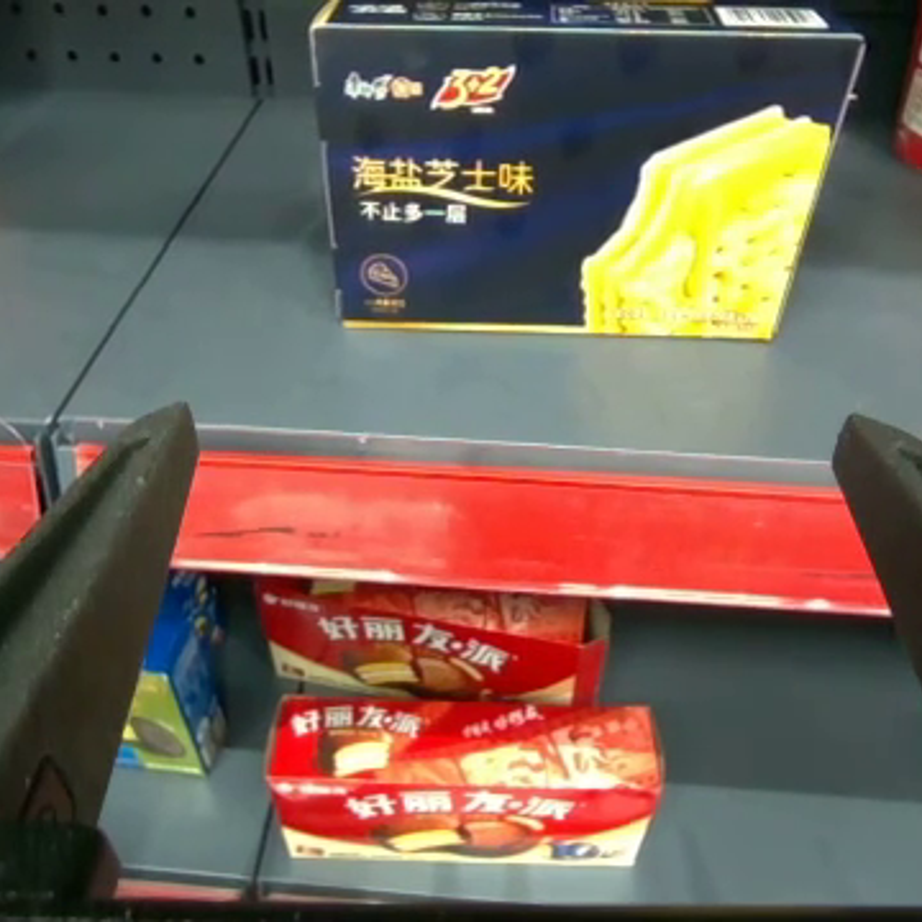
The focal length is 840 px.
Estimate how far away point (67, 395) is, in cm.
28.7
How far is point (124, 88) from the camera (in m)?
0.48
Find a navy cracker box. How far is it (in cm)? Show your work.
Location: (582, 167)
Edges: (324, 156), (823, 174)
Span in the image = √((823 − 324)² + (174 − 156)²) = 499 px
Real span ≈ 16.7 cm
Distance from the camera = focal length × real span / span in the image = 840 × 16.7 / 499 = 28.1 cm
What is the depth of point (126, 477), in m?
0.10
